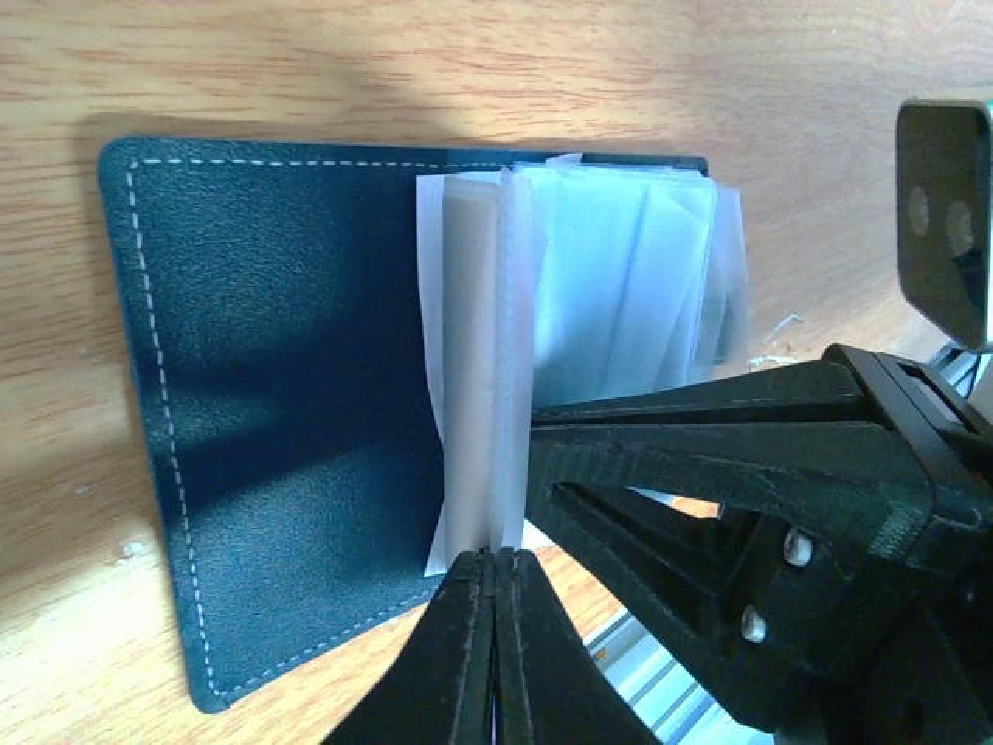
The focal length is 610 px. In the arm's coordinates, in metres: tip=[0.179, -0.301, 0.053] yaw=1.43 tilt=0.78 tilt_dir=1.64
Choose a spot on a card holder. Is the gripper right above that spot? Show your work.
Card holder: pixel (267, 255)
Going straight down, the gripper lands at: (352, 484)
Error right in the image ≈ -0.013 m
Error up in the image ≈ 0.048 m
Image right, in the arm's axes = (cos(yaw), sin(yaw)) = (cos(1.43), sin(1.43)) = (0.140, 0.990)
Image up, in the arm's axes = (-sin(yaw), cos(yaw)) = (-0.990, 0.140)
Move = error right × image right + error up × image up = -0.013 × (0.140, 0.990) + 0.048 × (-0.990, 0.140) = (-0.049, -0.006) m
Goal = tip + move = (0.179, -0.301) + (-0.049, -0.006) = (0.130, -0.307) m
Length of the move = √((-0.049)² + (-0.006)²) = 0.049 m
Lined up (within 0.02 m)? 0.049 ≥ 0.02, so no
